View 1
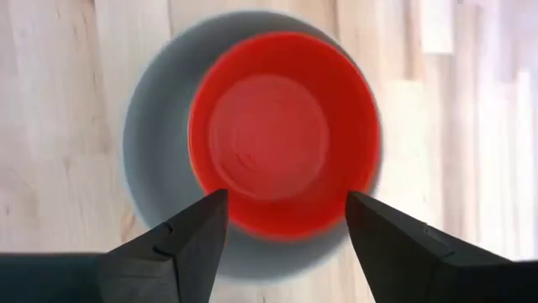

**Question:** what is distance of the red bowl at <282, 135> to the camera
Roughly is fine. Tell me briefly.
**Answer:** Looks like 18 centimeters.

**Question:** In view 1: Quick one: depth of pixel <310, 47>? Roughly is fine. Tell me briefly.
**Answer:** Roughly 15 centimeters.

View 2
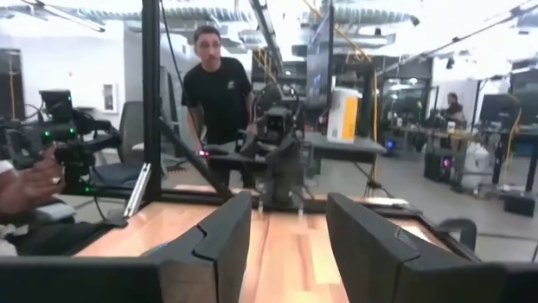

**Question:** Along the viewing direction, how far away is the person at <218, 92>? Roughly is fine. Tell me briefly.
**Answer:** Its depth is about 142 centimeters.

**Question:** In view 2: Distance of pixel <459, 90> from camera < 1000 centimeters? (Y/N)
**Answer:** Y

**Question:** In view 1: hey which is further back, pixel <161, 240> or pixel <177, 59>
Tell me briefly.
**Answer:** Pixel <177, 59>.

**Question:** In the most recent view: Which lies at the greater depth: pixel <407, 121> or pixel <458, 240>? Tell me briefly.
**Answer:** Pixel <407, 121>.

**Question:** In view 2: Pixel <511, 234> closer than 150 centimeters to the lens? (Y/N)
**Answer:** N

